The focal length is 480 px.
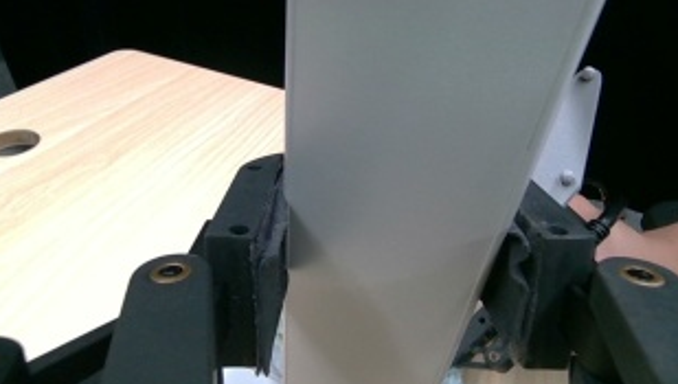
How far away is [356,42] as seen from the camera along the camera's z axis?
67mm

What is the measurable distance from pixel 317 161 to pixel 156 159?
0.419m

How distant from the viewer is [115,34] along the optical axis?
131.4 centimetres

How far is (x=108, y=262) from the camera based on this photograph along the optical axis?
1.154 ft

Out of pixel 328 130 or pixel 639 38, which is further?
pixel 639 38

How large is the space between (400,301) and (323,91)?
4.7cm

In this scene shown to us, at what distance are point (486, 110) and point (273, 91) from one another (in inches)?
21.97

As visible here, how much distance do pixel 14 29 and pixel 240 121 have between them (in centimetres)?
118.7

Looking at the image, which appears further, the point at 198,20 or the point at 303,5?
the point at 198,20

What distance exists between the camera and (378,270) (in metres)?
0.092

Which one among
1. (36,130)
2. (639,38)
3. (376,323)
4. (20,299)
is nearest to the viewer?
(376,323)

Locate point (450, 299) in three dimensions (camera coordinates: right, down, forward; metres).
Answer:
(0.022, 0.021, 0.094)

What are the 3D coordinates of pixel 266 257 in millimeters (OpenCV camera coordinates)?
(-12, 11, 80)

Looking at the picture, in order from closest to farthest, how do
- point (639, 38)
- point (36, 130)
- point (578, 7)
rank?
point (578, 7)
point (36, 130)
point (639, 38)

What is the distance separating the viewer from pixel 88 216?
388 mm

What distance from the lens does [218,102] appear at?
565mm

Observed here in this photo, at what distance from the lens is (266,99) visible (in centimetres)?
58.5

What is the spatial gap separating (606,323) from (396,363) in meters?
0.058

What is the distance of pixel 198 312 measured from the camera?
63 millimetres

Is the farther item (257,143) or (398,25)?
(257,143)

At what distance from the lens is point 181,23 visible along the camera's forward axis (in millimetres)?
1184

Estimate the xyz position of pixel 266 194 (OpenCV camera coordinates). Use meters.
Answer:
(-0.014, 0.000, 0.090)

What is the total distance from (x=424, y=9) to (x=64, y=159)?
0.469m
